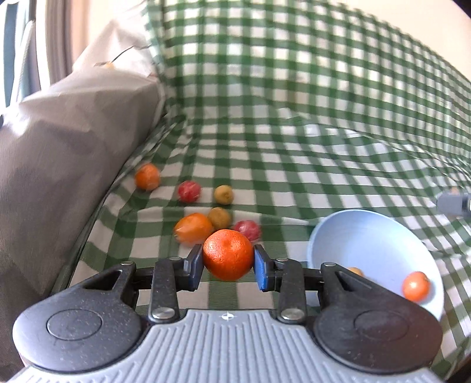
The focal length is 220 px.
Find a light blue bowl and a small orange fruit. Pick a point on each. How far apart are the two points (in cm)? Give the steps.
Light blue bowl: pixel (368, 241), depth ~ 24.5 cm
Small orange fruit: pixel (146, 178), depth ~ 29.2 cm
Gap across the image ~ 31.3 cm
Depth gap = 29.2 - 24.5 = 4.7 cm
Straight-line distance = sqrt(gap across the image**2 + depth gap**2) = sqrt(31.3**2 + 4.7**2) = 31.7 cm
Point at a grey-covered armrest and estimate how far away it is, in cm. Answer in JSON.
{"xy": [67, 140], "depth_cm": 18.3}
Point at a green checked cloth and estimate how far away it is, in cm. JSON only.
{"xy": [309, 107], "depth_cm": 51.6}
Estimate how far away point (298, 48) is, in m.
0.455
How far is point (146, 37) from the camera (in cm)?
42.0
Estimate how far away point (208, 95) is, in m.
0.493
